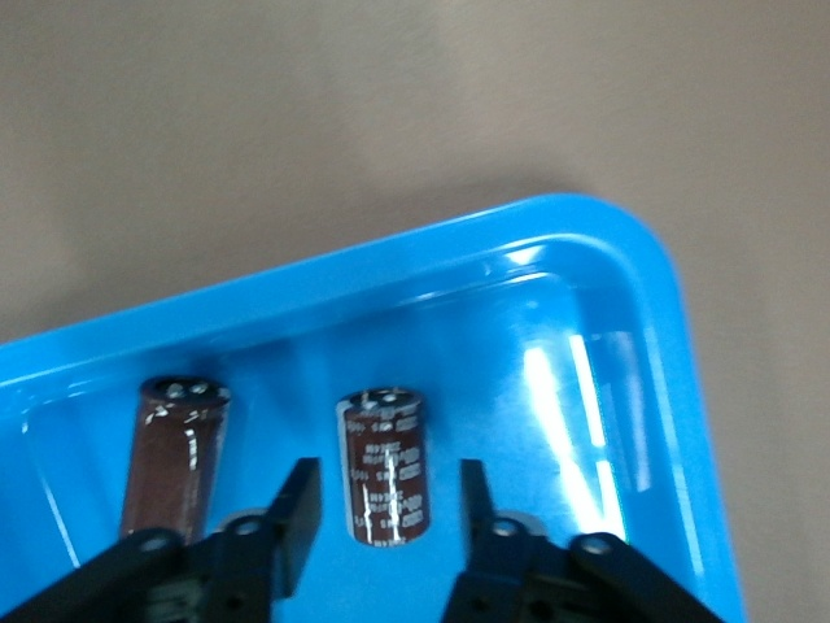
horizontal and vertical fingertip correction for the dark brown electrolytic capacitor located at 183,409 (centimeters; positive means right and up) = [-6.7, +3.2]
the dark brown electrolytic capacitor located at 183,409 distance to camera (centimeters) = 16.4
